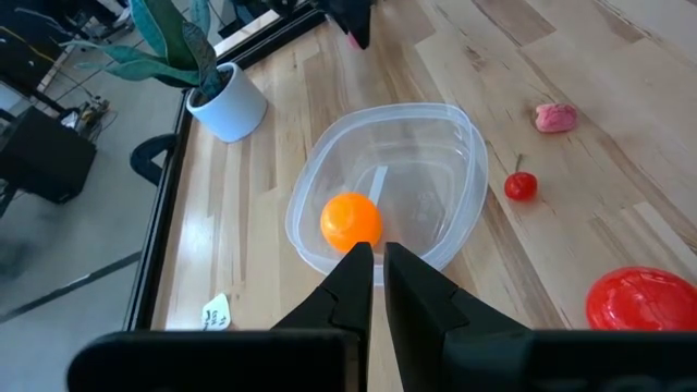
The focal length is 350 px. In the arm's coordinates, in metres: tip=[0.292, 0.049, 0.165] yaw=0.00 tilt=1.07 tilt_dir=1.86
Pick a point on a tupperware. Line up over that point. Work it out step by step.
Tupperware: pixel (457, 120)
Going straight down, the gripper lands at: (488, 367)
Gap right in the picture ~ 0.022 m, ignoring height (the point only appears left of the landing spot because of the viewpoint)
Gap up in the picture ~ 0.225 m
Picture right, in the arm's axes = (cos(yaw), sin(yaw)) = (cos(0.00), sin(0.00)) = (1.000, 0.000)
Picture up, in the arm's axes = (-sin(yaw), cos(yaw)) = (0.000, 1.000)
Move = gap right * picture right + gap up * picture up = 0.022 * (1.000, 0.000) + 0.225 * (0.000, 1.000) = (0.022, 0.225) m
Goal = tip + move = (0.292, 0.049) + (0.022, 0.225) = (0.314, 0.274) m
Distance to move = sqrt(0.022**2 + 0.225**2) = 0.226 m
Lined up before moving (within 0.02 m)? 0.226 >= 0.02, so no
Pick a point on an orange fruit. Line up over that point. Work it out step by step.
Orange fruit: pixel (351, 221)
Going straight down, the gripper lands at: (488, 367)
Gap right in the picture ~ -0.078 m
Gap up in the picture ~ 0.113 m
Picture right, in the arm's axes = (cos(yaw), sin(yaw)) = (cos(0.00), sin(0.00)) = (1.000, 0.000)
Picture up, in the arm's axes = (-sin(yaw), cos(yaw)) = (0.000, 1.000)
Move = gap right * picture right + gap up * picture up = -0.078 * (1.000, 0.000) + 0.113 * (0.000, 1.000) = (-0.078, 0.113) m
Goal = tip + move = (0.292, 0.049) + (-0.078, 0.113) = (0.214, 0.162) m
Distance to move = sqrt((-0.078)**2 + 0.113**2) = 0.137 m
Lined up before moving (within 0.02 m)? 0.137 >= 0.02, so no
